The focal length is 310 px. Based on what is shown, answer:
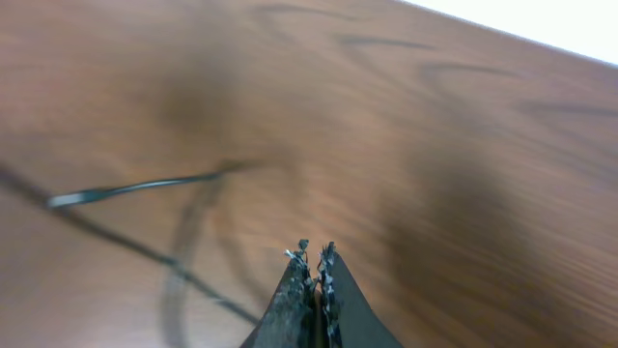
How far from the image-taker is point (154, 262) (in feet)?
0.768

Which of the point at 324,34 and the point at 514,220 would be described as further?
the point at 324,34

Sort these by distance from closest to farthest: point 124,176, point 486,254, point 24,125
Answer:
1. point 486,254
2. point 124,176
3. point 24,125

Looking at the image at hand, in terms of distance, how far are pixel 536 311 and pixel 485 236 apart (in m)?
0.058

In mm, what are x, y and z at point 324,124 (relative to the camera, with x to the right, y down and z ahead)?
(18, -45, 295)

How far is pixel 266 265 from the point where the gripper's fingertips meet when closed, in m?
0.146

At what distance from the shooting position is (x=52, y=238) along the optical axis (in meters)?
0.242

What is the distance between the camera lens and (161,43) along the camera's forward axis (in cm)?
34.8

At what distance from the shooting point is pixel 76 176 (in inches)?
10.56

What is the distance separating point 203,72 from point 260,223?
0.179 m

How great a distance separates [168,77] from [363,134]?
208 mm

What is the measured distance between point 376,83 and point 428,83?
0.054 metres

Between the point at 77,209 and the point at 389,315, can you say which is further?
the point at 77,209

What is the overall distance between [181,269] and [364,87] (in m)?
0.235

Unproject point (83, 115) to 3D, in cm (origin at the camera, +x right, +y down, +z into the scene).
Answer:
(-21.5, -5.5, 30.0)

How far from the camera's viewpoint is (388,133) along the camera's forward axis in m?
0.290

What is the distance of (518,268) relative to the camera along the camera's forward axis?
23.2 cm

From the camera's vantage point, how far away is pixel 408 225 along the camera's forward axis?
0.813 ft

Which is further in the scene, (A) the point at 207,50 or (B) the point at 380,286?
(A) the point at 207,50

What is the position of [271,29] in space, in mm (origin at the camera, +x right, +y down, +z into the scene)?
(-39, -164, 359)

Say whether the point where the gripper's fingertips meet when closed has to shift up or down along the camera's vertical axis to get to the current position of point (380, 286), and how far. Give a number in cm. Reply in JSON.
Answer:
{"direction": "down", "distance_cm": 4.8}

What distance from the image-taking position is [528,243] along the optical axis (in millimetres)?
241

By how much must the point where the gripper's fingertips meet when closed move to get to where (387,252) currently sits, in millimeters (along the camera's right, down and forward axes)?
(62, 26, 143)

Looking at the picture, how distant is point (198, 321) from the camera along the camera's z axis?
21.5 cm

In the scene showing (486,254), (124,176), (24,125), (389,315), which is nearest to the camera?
(389,315)

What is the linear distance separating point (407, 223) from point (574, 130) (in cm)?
19.4

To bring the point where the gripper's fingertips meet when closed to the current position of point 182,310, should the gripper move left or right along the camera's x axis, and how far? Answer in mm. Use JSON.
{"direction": "left", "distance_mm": 86}
